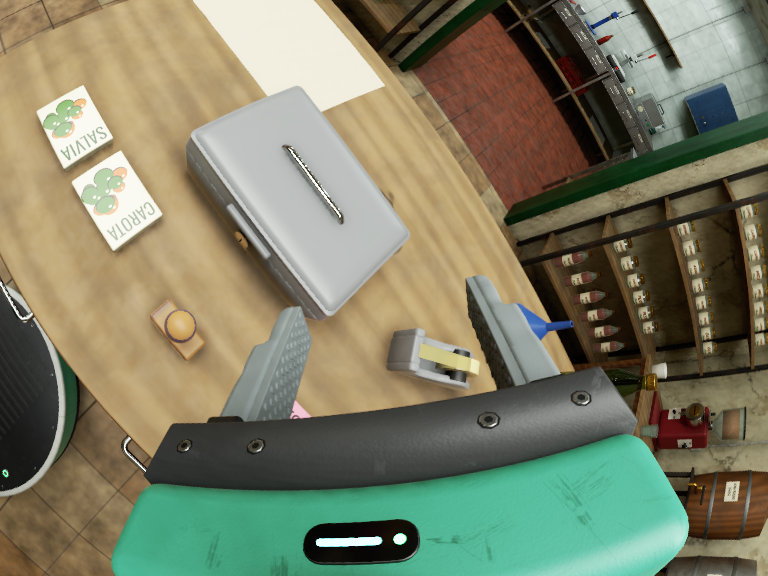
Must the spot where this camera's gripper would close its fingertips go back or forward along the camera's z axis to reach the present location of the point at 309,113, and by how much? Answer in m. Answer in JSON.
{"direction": "forward", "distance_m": 0.228}

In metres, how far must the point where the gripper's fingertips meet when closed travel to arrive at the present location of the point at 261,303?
0.281

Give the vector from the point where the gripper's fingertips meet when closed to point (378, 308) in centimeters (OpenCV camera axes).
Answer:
(-0.8, 1.8, 34.0)

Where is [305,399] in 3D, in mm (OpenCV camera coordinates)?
(-95, 135, 416)

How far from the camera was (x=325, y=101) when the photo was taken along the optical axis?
51.4 cm

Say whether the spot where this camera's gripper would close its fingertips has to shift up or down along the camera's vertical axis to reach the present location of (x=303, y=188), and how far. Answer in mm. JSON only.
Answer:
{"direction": "up", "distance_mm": 117}

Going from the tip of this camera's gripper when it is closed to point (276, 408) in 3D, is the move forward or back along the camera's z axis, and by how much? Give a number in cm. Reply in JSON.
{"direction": "back", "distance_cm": 5.1}

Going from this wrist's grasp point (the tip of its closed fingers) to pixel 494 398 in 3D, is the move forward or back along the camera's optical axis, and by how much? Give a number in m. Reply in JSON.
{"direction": "back", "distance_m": 0.092}

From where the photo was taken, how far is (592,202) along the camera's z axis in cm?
183.5

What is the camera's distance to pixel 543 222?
213.1cm

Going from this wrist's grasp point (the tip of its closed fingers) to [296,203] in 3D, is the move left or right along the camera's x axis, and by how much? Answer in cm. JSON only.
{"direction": "left", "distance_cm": 9.2}

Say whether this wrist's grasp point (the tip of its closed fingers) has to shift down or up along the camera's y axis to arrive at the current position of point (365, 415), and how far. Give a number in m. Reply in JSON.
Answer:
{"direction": "down", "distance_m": 0.018}

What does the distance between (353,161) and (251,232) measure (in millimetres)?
155

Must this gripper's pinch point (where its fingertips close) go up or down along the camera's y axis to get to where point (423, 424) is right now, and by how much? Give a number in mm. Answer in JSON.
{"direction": "down", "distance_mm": 18}

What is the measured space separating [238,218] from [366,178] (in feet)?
0.540

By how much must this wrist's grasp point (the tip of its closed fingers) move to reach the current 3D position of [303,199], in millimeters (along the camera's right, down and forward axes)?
(-86, -105, 205)

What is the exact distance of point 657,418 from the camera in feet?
5.100

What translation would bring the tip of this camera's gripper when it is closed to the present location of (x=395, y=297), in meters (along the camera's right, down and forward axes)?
(0.016, 0.003, 0.361)

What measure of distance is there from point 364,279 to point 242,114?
0.231 metres

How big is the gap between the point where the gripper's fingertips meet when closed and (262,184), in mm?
247
